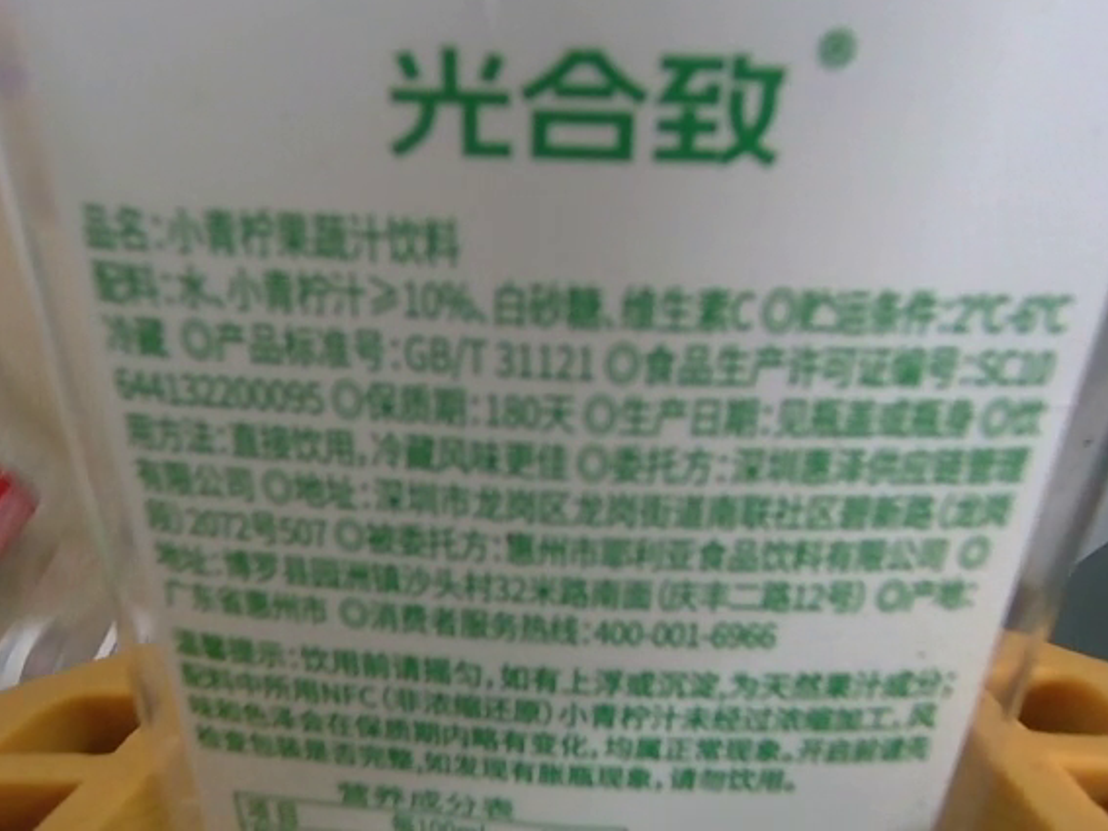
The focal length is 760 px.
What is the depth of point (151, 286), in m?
0.050
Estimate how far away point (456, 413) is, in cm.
5.1
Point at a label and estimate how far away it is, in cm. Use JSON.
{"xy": [555, 384], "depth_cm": 5.0}
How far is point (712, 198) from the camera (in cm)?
4.6
